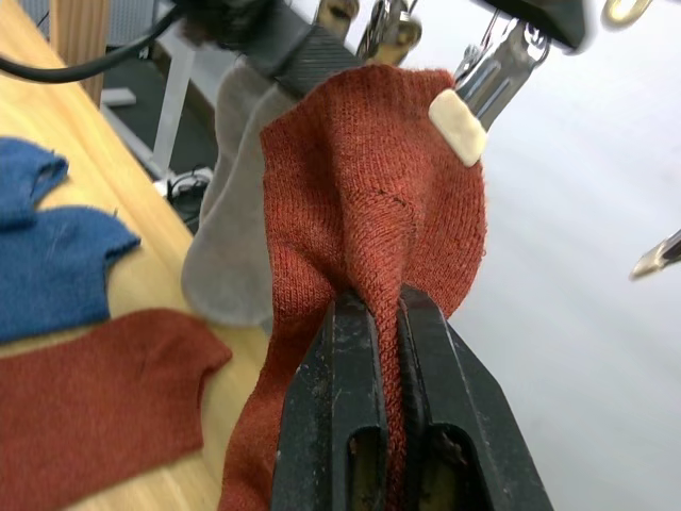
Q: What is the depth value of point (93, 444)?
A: 20.5 cm.
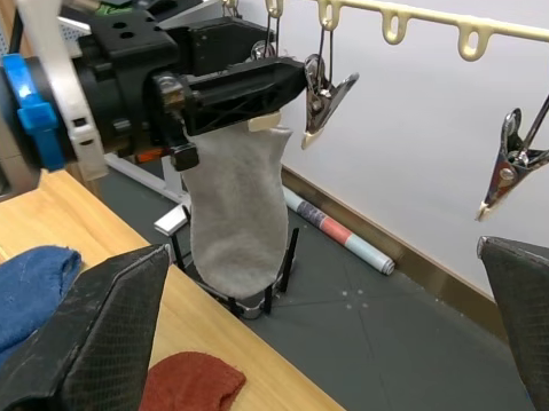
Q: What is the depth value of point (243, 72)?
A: 20.9 cm.
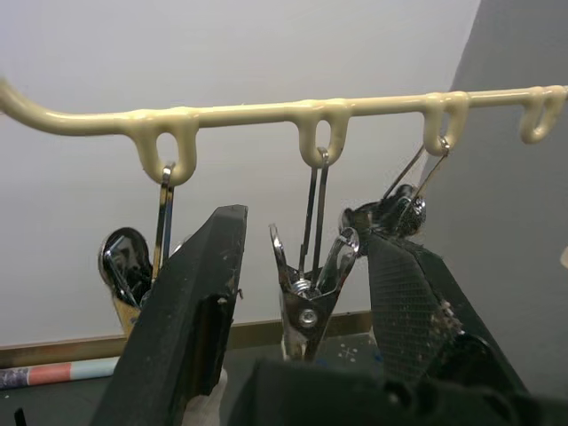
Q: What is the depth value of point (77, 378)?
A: 74.9 cm.
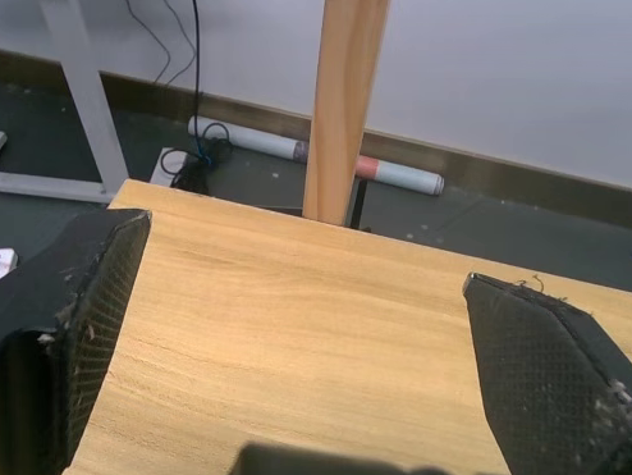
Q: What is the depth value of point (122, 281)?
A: 7.8 cm.
